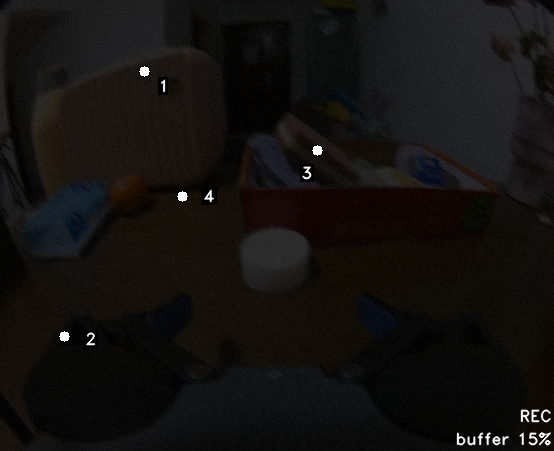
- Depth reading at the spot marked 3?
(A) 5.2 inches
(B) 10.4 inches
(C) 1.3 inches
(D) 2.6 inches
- (B)
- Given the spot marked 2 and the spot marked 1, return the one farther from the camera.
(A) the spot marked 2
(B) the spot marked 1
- (B)
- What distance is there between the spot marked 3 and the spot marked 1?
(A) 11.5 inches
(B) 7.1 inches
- (A)
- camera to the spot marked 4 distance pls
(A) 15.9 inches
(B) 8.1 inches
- (A)
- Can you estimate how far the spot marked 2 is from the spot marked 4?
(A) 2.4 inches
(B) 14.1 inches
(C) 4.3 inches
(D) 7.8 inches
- (B)
